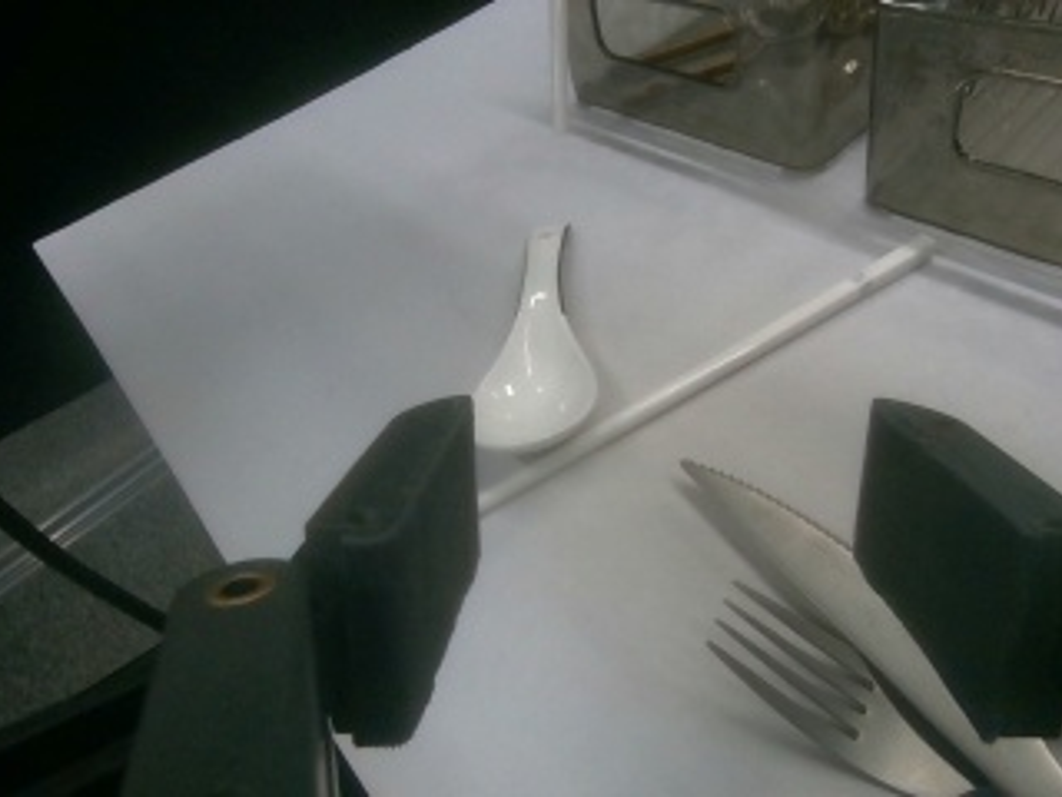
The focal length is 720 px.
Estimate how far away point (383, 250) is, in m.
0.323
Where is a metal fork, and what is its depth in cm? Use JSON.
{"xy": [854, 725], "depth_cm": 15.9}
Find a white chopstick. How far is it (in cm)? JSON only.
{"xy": [910, 257], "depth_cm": 25.0}
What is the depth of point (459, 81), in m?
0.422
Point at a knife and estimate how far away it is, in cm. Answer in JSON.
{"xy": [808, 556], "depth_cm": 18.2}
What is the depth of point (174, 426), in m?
0.274
